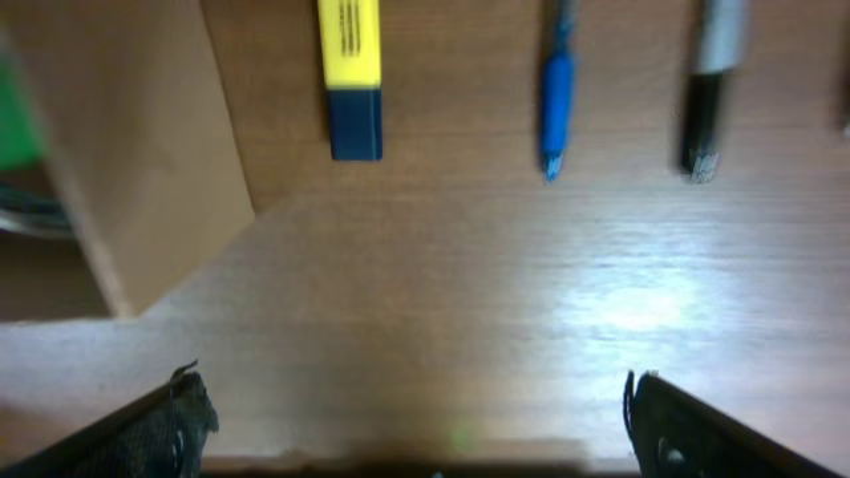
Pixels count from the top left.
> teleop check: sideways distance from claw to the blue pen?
Estimate: 6.0 cm to the right.
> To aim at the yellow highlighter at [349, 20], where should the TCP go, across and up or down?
Jog 3.0 cm to the left and 7.9 cm up.
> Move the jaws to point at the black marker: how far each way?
You'd go 12.1 cm to the right and 7.2 cm up.
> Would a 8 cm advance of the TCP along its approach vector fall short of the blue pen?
Yes.
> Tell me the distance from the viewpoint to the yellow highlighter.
17.7 cm from the camera.
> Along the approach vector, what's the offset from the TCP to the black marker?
Close to 12.5 cm.
